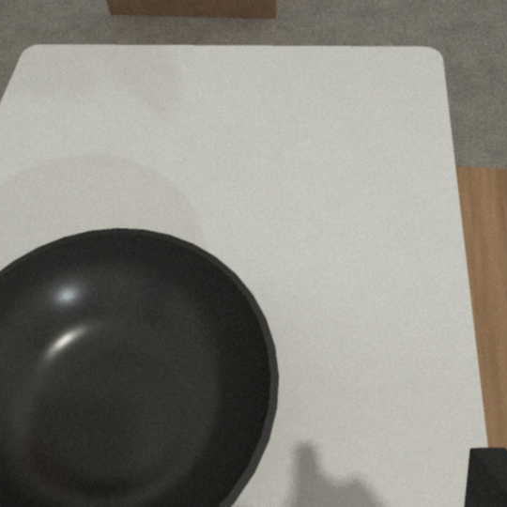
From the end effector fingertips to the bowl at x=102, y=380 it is 15 cm.
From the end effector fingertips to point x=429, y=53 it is 32 cm.
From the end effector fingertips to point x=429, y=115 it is 28 cm.
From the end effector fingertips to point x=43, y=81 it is 32 cm.
